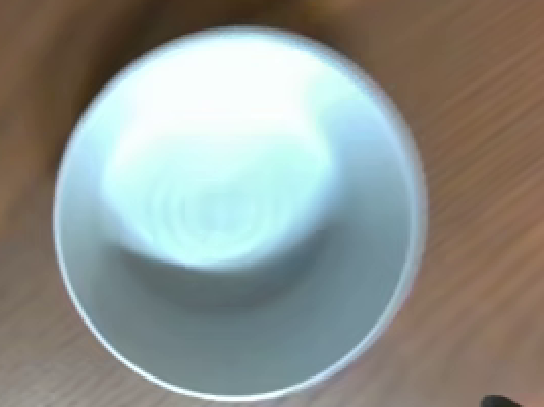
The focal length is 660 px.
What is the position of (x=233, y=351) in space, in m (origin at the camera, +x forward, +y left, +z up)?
(0.242, 0.015, -0.054)

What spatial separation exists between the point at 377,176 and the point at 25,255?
135 millimetres

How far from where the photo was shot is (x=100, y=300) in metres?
0.220

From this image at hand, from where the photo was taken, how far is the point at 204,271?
0.259m

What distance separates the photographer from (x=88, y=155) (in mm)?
216

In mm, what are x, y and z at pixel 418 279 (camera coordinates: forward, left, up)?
(280, -58, -31)

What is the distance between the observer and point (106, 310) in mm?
222

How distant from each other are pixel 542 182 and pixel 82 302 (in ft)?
0.630

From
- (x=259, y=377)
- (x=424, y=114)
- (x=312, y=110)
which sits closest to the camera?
(x=259, y=377)

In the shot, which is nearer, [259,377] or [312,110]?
[259,377]

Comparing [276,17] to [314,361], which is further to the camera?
[276,17]

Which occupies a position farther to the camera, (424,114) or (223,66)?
(424,114)

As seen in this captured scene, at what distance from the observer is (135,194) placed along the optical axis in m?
0.248

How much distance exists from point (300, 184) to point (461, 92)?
0.075 meters

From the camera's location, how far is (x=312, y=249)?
0.861 feet

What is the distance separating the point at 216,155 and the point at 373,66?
0.071 metres

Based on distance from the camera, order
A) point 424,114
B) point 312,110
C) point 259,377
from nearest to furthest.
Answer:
point 259,377 < point 312,110 < point 424,114

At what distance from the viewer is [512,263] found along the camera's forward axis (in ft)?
0.946

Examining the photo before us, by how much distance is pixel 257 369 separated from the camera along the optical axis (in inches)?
9.18

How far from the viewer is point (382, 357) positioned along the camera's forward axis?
0.281m

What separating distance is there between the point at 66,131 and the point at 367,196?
115mm

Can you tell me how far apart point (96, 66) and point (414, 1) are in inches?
4.96

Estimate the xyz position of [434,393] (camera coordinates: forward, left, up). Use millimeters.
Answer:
(288, -67, -80)
